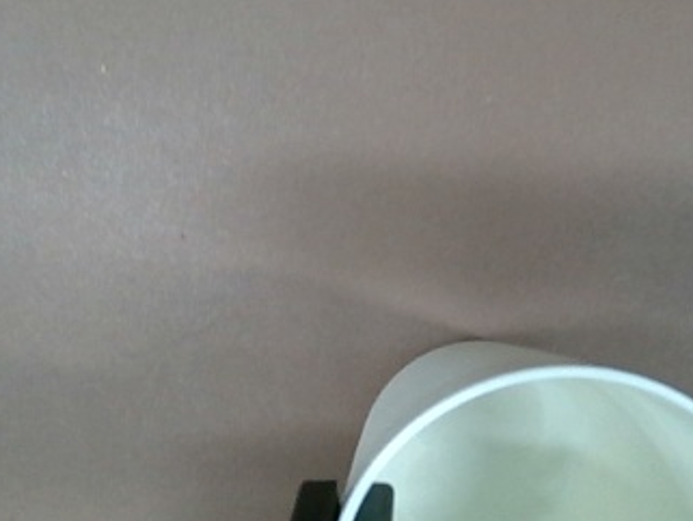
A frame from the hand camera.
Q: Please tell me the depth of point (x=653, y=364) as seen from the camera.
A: The depth is 0.219 meters.
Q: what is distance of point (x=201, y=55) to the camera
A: The depth is 0.217 meters.
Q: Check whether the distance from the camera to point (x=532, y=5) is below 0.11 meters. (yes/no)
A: no
